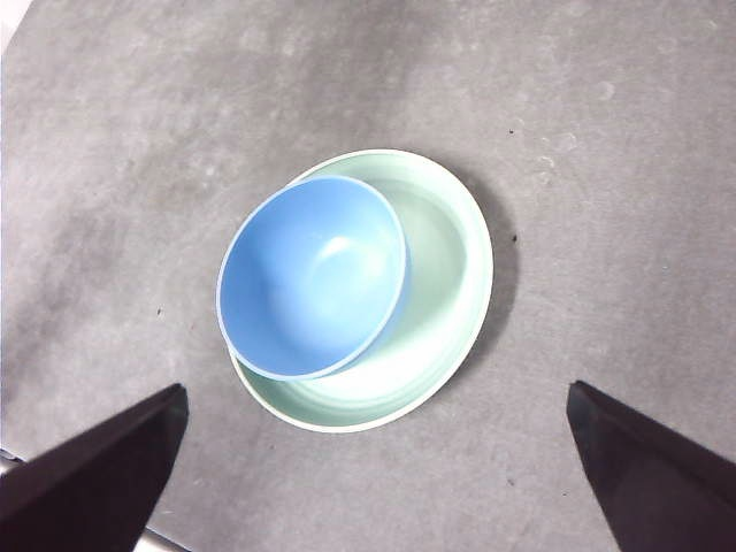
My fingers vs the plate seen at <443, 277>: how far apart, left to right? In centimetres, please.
right: 4.4 cm

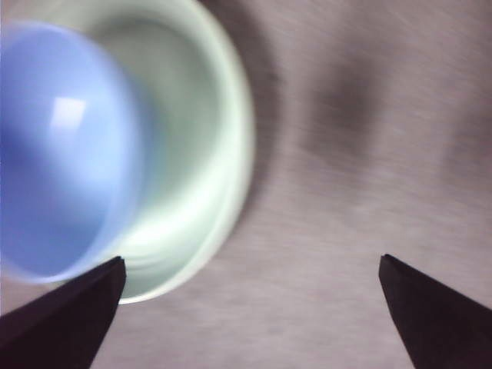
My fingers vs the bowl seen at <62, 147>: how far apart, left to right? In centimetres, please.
left: 13.1 cm

